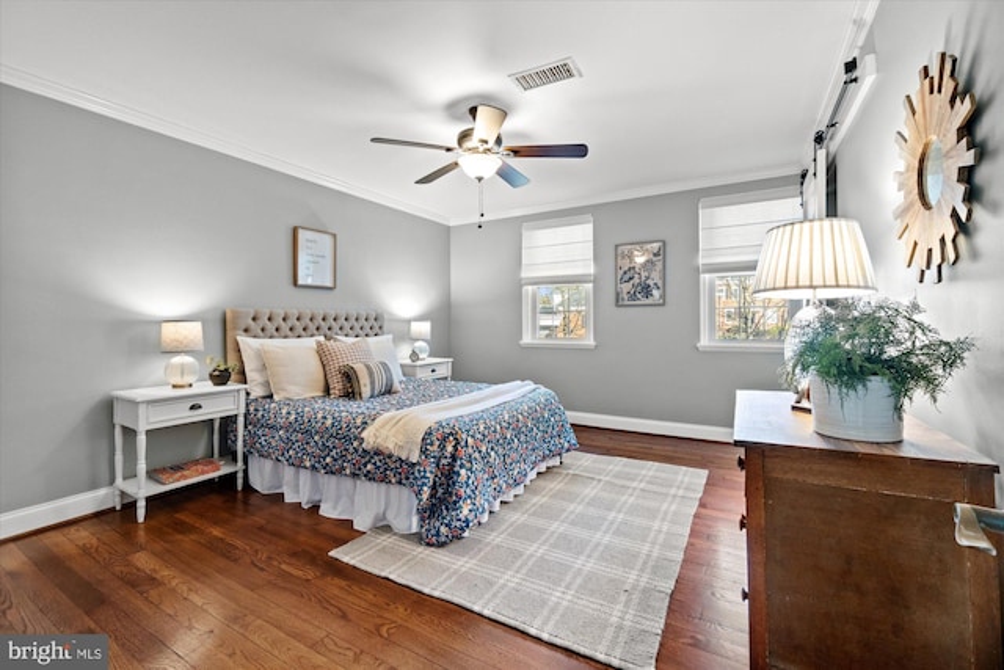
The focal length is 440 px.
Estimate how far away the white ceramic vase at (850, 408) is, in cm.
116.6
